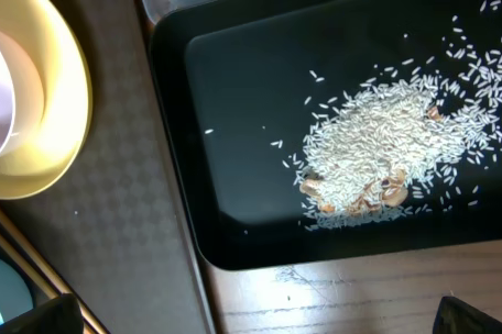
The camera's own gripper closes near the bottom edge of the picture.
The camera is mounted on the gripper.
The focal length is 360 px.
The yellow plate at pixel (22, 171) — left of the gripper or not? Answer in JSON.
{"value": true}

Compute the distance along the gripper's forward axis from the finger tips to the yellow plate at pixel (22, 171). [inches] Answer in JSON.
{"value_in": 8.9}

